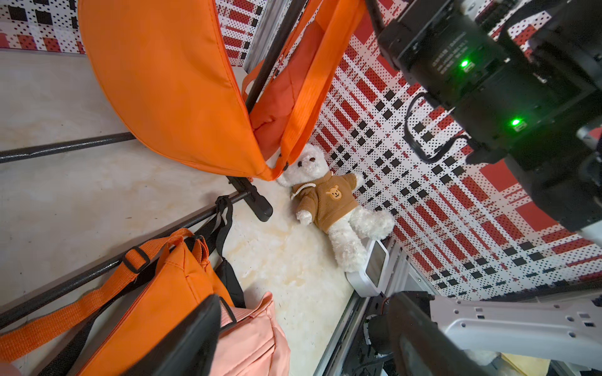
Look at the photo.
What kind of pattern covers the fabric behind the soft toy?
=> A red, white and black plaid
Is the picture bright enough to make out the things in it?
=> Yes, it's well lit
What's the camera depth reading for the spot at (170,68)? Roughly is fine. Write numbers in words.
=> Twenty-one centimetres.
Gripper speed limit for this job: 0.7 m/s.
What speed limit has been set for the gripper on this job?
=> The gripper's speed limit is 0.7 m/s.
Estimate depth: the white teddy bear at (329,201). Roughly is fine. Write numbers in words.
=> Forty-nine centimetres.
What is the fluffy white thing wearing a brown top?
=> It is a teddy bear.
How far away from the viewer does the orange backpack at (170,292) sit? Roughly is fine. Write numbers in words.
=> Twenty-six centimetres.
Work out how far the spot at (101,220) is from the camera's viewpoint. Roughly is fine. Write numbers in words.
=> Thirty centimetres.
